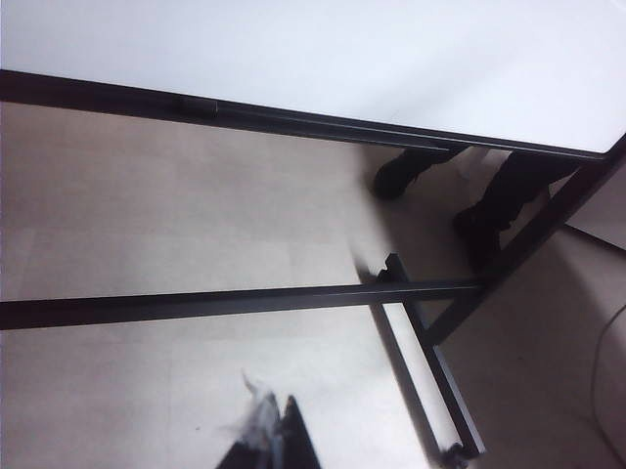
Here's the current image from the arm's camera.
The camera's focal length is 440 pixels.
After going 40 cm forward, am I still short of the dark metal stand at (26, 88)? no
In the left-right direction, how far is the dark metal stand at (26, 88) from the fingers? left: 23.6 cm
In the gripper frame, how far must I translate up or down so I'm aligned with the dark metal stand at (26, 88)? up: 0.8 cm
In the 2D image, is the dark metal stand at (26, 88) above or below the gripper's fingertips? above
